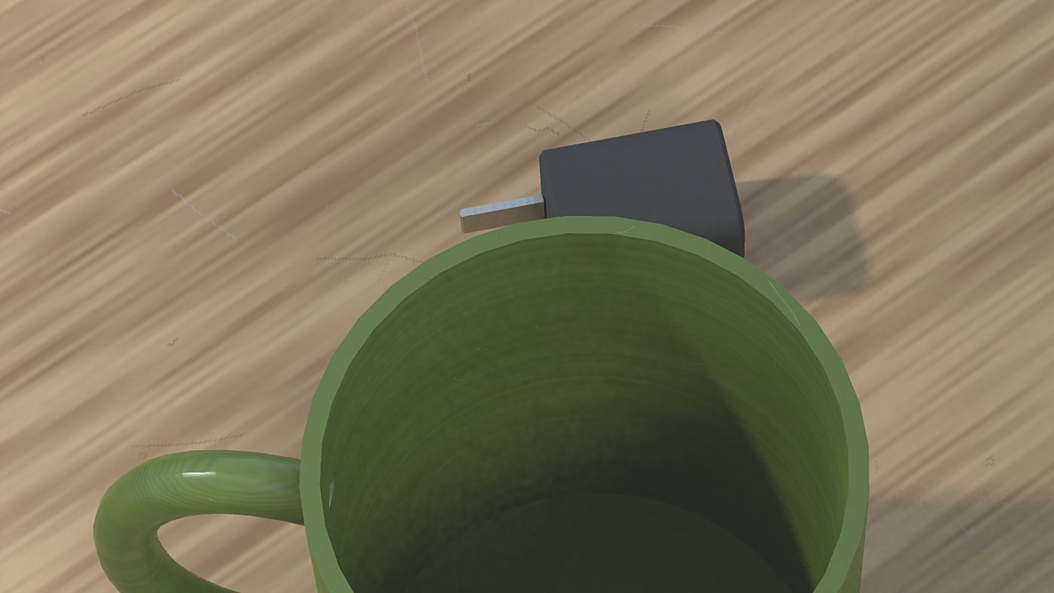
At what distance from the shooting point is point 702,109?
74.1 centimetres

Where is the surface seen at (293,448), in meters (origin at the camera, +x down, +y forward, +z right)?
(0.027, 0.713, -0.041)

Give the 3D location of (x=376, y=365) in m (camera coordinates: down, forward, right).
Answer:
(0.010, 0.621, -0.023)

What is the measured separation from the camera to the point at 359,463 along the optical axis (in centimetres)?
63.7

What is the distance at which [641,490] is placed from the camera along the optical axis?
700 millimetres

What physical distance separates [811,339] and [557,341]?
5.6cm

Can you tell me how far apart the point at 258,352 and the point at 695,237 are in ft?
0.42

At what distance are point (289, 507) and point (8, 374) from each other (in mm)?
121

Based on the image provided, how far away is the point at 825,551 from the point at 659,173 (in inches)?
3.29

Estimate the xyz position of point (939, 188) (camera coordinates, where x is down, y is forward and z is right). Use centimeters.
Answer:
(-1.9, 73.2, 7.4)

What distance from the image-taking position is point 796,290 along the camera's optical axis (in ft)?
2.38

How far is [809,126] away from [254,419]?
0.11m

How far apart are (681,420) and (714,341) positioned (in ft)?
0.11

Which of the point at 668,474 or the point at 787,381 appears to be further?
the point at 668,474

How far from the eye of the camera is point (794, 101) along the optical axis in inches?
29.19

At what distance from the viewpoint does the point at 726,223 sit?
0.70m

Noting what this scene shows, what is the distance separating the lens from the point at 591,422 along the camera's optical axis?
26.68 inches

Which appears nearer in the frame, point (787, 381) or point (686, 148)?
point (787, 381)

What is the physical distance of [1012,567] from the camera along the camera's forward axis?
0.70 metres

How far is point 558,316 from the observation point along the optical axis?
642mm
